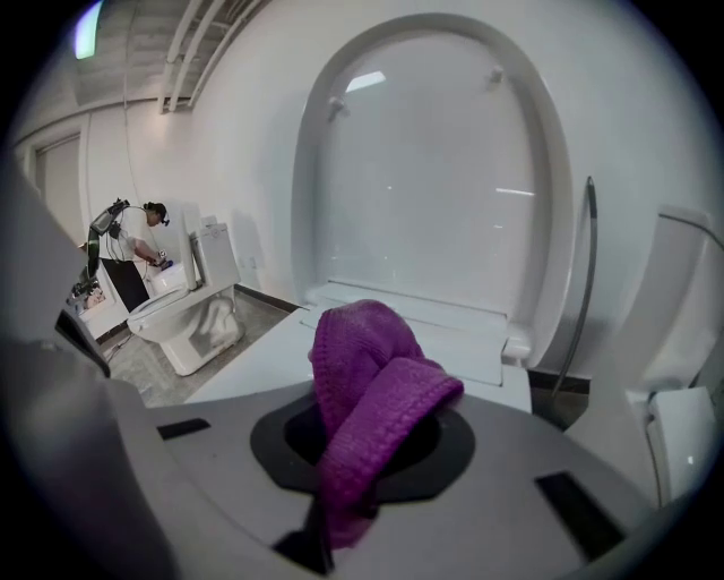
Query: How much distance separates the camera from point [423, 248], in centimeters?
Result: 23.7 cm.
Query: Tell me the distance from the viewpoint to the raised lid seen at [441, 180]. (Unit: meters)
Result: 0.198 m.
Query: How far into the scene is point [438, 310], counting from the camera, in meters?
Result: 0.231 m.
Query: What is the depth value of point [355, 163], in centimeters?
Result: 24.1 cm.
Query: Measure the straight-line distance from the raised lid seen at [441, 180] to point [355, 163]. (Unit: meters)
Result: 0.139 m.
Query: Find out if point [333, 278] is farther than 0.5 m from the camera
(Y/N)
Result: N.
